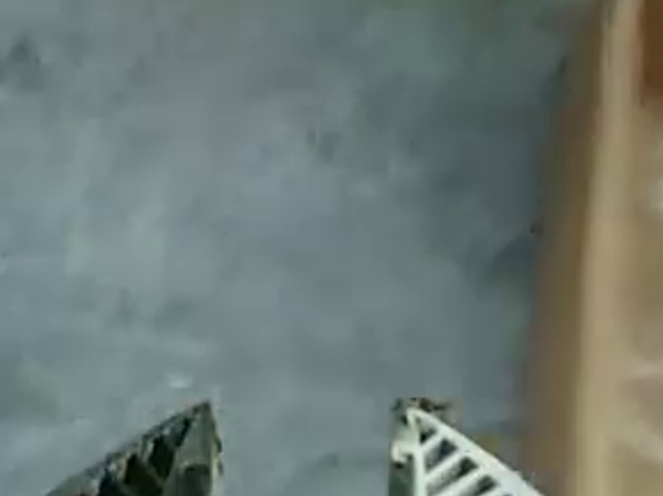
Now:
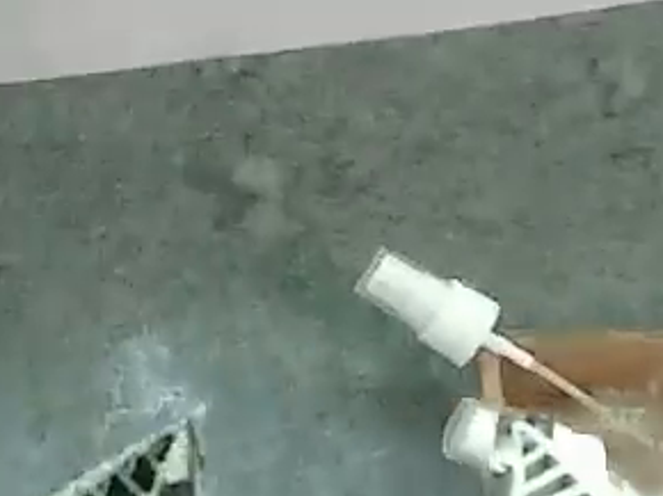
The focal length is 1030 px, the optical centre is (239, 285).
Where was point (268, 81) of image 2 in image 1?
out of view
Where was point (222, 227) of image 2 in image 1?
out of view
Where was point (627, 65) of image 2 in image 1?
out of view
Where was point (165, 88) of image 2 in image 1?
out of view
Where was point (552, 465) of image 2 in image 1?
on the gripper
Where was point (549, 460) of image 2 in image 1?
on the gripper
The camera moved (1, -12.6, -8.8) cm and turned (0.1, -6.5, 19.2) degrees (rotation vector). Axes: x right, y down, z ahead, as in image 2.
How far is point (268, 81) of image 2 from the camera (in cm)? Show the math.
Same point in image 1: out of view, so can't triangulate
Estimated depth ~ 41.7 cm
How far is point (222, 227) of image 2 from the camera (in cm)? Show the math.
Same point in image 1: out of view, so can't triangulate
Estimated depth ~ 39.1 cm
